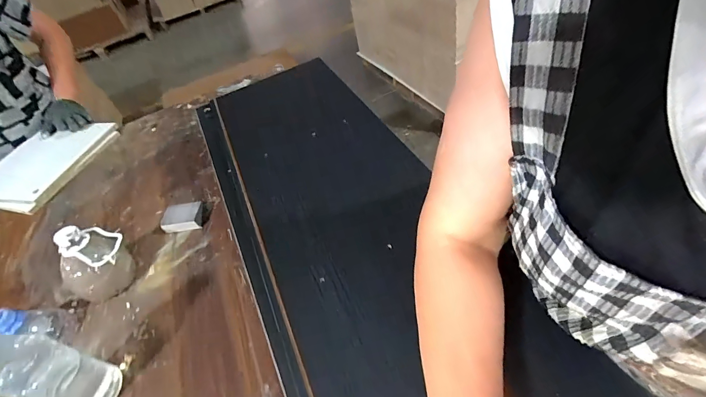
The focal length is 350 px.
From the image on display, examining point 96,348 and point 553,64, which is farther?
point 96,348

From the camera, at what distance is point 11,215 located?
74.0 centimetres

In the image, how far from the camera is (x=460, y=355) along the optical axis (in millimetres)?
287

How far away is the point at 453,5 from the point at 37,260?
1.724 meters

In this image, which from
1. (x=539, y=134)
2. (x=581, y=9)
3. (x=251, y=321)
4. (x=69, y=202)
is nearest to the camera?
(x=581, y=9)

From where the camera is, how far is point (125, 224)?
0.673m

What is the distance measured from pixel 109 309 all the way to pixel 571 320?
2.059 feet

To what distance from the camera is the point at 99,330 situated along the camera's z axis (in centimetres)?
52.6

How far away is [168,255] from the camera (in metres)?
0.609

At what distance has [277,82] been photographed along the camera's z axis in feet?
2.657

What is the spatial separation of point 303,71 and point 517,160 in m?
0.674

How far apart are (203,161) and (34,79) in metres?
0.564

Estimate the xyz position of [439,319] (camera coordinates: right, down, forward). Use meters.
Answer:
(0.076, 0.106, 0.305)

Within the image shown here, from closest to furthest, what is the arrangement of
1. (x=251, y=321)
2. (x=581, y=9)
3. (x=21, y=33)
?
(x=581, y=9), (x=251, y=321), (x=21, y=33)

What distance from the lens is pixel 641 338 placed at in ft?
0.768

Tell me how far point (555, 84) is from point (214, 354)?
1.622ft

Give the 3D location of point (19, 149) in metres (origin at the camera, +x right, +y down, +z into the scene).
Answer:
(-0.826, -0.121, 0.860)

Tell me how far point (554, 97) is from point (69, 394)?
1.924 feet

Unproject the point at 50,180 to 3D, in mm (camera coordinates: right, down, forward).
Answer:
(-679, -41, 779)

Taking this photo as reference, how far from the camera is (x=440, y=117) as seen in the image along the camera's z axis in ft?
6.882

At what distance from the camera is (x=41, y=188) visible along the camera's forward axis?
29.93 inches

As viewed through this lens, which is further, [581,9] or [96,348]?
[96,348]

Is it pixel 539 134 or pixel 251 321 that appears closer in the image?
pixel 539 134
